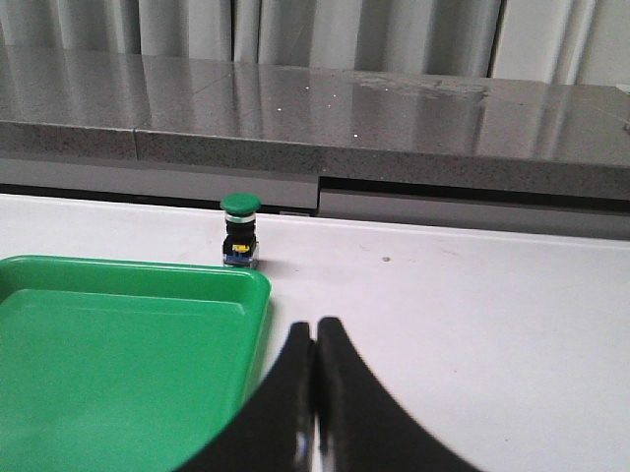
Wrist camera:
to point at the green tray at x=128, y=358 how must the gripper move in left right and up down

left 144 millimeters / down 156 millimeters

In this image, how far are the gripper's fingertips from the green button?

350 millimeters

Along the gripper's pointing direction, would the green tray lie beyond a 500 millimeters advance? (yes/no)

no

